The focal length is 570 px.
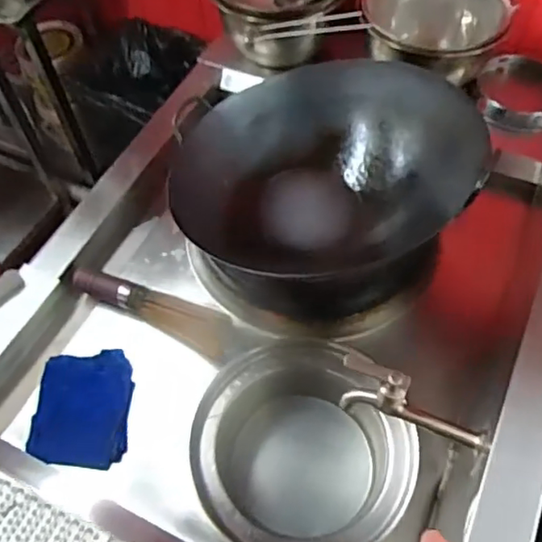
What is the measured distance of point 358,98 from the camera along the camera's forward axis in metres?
0.981

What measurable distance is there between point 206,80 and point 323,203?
17.90 inches

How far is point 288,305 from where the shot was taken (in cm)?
89.0

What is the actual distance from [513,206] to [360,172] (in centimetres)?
28.6

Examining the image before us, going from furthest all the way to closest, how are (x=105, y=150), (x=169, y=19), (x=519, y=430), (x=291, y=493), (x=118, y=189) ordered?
(x=105, y=150) → (x=169, y=19) → (x=118, y=189) → (x=291, y=493) → (x=519, y=430)

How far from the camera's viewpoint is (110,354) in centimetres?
91.8

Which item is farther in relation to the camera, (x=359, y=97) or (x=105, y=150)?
(x=105, y=150)

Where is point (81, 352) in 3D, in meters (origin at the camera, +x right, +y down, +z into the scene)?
(-0.320, 0.137, 0.961)

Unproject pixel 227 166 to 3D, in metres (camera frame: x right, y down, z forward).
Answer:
(-0.075, -0.178, 0.971)

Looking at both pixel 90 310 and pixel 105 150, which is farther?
pixel 105 150

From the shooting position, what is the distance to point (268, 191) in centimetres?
97.6

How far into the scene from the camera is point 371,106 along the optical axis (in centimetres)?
97.5

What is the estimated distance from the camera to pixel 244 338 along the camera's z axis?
36.35 inches

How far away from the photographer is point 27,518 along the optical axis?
1.538 m

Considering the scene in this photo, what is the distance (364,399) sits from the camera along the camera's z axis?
626mm

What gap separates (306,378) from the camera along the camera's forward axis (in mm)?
776

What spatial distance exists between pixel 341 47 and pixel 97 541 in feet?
4.480

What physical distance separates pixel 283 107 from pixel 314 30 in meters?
0.236

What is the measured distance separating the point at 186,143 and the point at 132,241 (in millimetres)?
211

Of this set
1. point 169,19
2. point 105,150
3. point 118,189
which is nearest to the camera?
point 118,189

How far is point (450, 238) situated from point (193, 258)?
1.488ft

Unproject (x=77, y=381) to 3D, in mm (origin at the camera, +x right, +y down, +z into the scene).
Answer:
(-301, 172, 889)

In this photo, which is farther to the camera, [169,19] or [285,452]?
[169,19]
